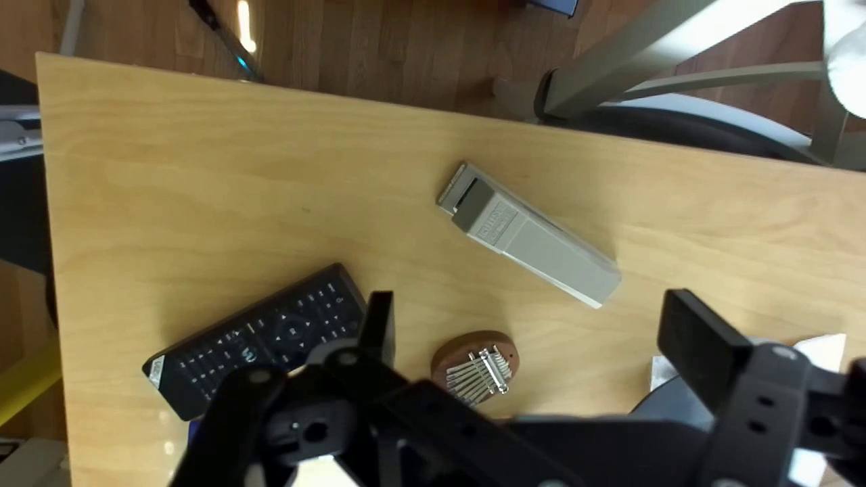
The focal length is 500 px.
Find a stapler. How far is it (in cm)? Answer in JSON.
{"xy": [544, 239], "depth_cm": 31.5}
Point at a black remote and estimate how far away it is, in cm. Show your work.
Location: (263, 342)
Opposite edges: (161, 395), (360, 294)
Span in pixels = sqrt((360 - 161)^2 + (395 - 294)^2) = 223 px
Actual span ≈ 16.3 cm
Depth = focal length * actual span / span in pixels = 500 * 16.3 / 223 = 36.5 cm
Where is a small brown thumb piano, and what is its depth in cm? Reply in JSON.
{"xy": [477, 368], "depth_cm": 37.4}
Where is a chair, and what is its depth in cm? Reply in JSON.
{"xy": [609, 81], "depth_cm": 44.7}
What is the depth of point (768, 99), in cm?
112.2
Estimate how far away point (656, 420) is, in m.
0.10
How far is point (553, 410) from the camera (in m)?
0.42
